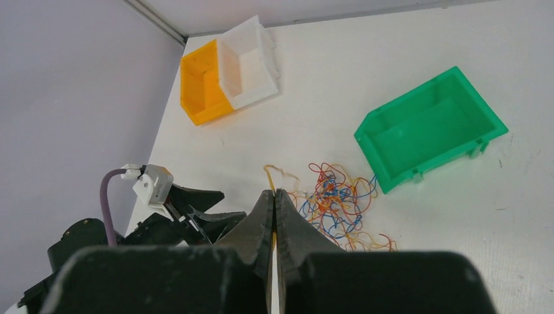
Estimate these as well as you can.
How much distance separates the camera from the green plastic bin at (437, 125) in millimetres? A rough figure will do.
It's roughly 469 mm from the lens.
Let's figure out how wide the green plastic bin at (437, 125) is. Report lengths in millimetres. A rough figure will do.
Best guess: 120 mm.
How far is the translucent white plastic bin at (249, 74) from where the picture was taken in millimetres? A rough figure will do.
702 mm or so.
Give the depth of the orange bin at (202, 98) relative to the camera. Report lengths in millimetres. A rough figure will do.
755 mm, roughly.
